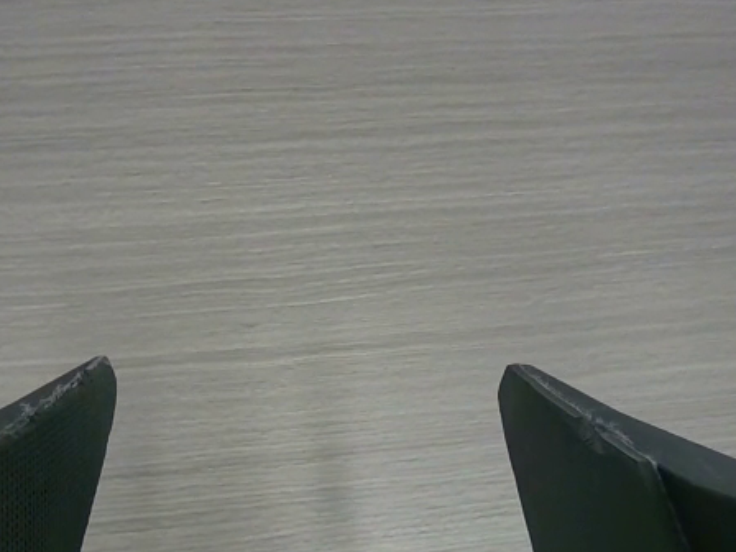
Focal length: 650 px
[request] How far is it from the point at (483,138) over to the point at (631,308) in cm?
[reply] 15.5
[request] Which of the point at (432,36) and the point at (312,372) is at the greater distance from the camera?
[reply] point at (432,36)
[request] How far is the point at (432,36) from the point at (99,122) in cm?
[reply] 25.5
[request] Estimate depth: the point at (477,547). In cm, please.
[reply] 36.8
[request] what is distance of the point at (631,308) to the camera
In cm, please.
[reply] 43.8
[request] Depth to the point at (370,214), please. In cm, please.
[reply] 43.9
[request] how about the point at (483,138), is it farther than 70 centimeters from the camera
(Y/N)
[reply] N
